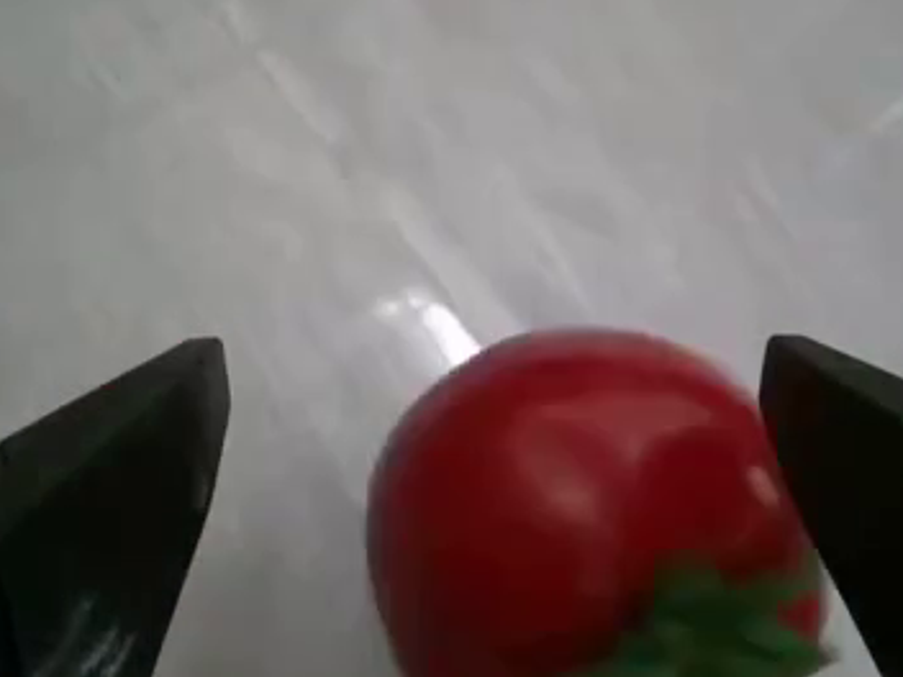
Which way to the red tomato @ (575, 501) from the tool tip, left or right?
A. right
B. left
A

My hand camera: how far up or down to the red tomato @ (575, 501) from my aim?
19 mm down

